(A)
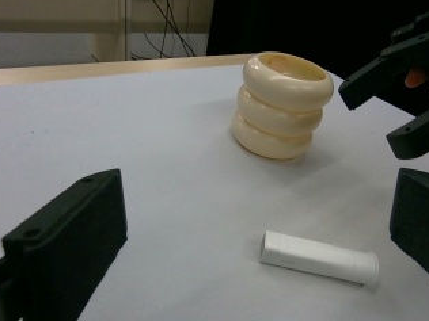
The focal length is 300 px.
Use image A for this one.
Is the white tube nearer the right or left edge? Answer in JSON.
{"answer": "right"}
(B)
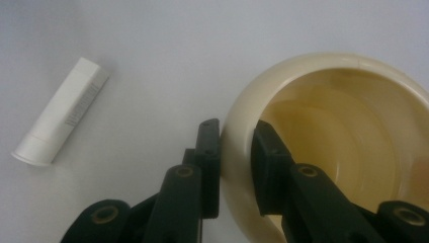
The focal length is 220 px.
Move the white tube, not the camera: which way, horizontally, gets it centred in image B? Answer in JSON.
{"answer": "right"}
